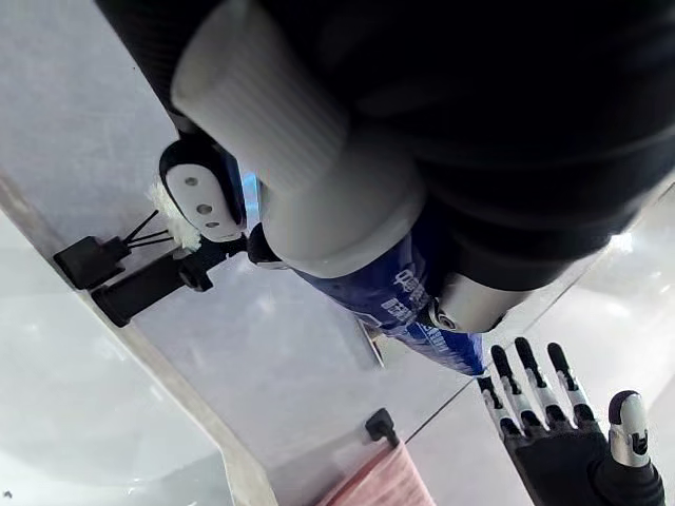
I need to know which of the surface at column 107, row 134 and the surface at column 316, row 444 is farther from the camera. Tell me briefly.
The surface at column 316, row 444, I'd say.
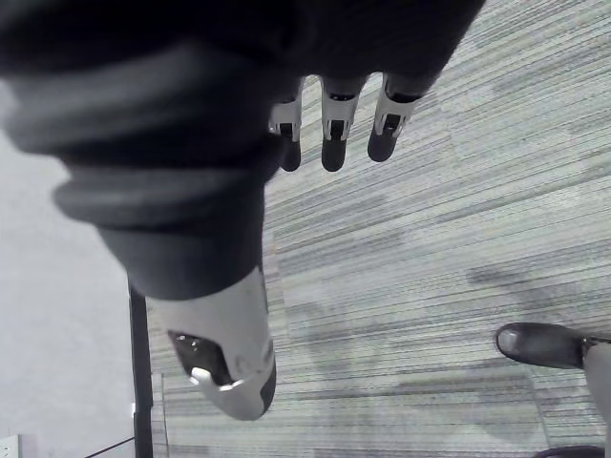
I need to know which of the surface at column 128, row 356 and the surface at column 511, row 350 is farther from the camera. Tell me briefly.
The surface at column 128, row 356, I'd say.
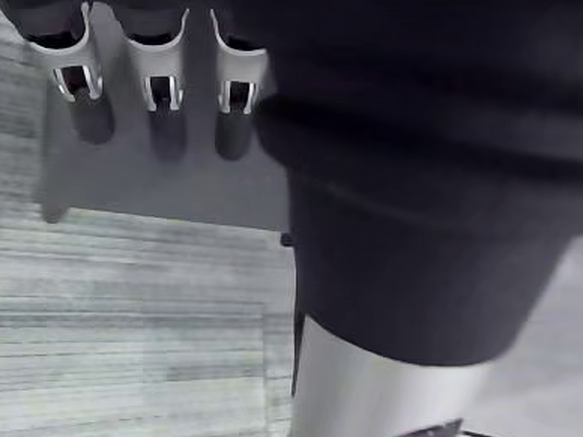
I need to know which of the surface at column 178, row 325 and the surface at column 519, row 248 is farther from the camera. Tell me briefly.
The surface at column 178, row 325, I'd say.
